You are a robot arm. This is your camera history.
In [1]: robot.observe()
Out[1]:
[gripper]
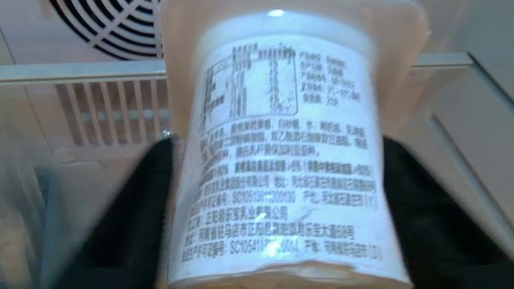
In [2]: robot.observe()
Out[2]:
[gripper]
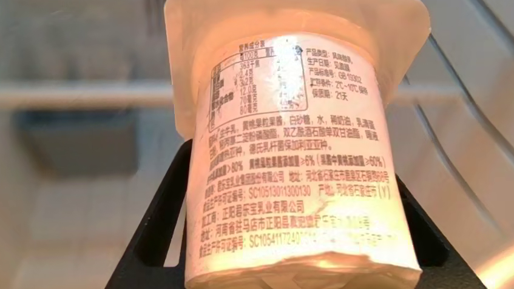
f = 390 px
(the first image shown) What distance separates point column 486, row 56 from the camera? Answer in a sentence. It's about 0.171m away.
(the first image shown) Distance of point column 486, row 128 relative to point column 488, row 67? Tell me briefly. Around 0.026m.
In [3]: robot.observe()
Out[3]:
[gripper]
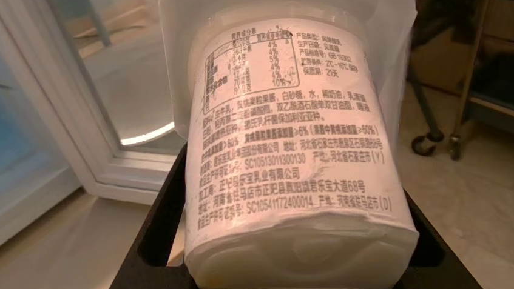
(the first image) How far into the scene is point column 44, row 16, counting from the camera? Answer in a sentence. Its depth is about 0.161m.
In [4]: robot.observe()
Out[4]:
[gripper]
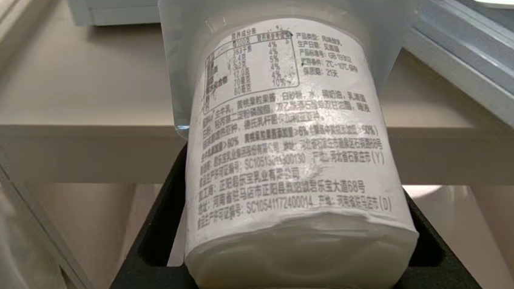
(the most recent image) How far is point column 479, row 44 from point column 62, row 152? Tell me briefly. Looks like 0.411m.
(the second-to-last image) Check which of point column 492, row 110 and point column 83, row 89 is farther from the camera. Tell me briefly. Point column 492, row 110, I'd say.
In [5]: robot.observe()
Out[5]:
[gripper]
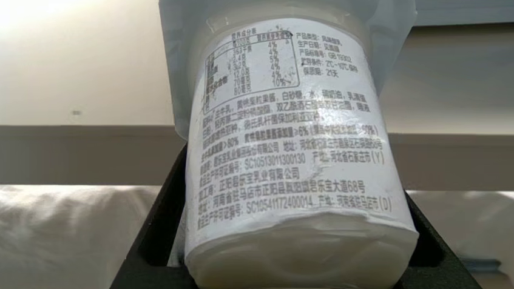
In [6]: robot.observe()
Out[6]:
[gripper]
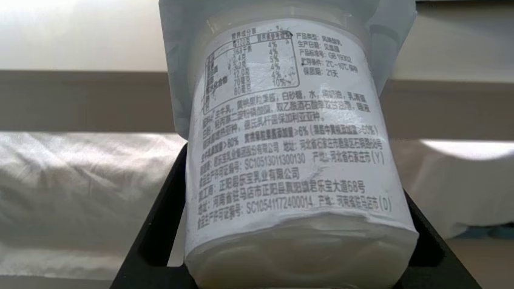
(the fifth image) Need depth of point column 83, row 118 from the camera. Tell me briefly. Around 0.371m.
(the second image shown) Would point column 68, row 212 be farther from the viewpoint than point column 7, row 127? yep
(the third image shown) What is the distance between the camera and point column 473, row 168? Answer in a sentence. The camera is 1.722m from point column 473, row 168.
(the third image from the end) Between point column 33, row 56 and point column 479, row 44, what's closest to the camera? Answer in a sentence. Point column 479, row 44 is in front.
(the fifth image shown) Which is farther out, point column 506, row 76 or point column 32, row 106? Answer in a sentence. Point column 506, row 76 lies farther out.
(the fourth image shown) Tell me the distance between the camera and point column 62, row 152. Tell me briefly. 0.395m.
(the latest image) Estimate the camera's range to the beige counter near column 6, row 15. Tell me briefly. Roughly 0.504m.
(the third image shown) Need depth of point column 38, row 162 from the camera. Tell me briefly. 0.517m from the camera.
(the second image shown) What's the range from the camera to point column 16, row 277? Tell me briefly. Somewhere near 0.284m.
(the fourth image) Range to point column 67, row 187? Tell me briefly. 0.564m from the camera.
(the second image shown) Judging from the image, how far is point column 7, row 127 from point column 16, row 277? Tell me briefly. ~0.112m
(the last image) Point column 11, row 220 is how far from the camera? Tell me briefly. 0.787m, roughly.
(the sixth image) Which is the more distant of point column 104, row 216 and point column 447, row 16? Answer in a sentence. That would be point column 104, row 216.
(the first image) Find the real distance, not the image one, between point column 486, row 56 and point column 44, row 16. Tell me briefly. Approximately 0.184m.
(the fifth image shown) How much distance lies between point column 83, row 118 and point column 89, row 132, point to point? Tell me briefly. ~0.014m
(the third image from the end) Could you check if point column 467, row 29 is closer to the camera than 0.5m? yep
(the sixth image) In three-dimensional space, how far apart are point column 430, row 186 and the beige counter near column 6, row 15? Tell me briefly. Just about 0.733m.
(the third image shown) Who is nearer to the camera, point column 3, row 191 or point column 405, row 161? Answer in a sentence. The closer one is point column 3, row 191.
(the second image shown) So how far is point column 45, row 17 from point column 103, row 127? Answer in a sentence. I get 0.089m.
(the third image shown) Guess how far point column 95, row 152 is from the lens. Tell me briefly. About 0.472m.
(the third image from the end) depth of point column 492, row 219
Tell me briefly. Around 0.878m.
